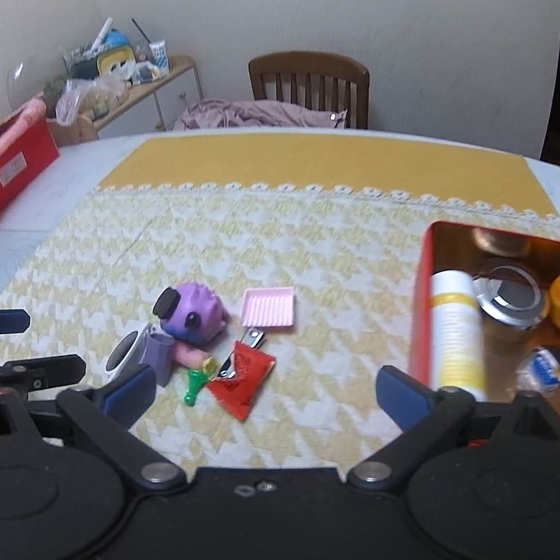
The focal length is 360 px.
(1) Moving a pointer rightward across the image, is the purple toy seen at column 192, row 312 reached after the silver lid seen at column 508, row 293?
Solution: no
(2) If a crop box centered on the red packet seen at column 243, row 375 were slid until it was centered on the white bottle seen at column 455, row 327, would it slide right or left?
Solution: right
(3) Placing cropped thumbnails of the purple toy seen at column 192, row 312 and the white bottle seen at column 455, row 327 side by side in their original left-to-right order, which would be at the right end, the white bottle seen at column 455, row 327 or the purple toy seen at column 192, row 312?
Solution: the white bottle
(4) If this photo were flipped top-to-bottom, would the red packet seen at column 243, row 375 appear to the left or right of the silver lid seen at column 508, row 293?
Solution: left
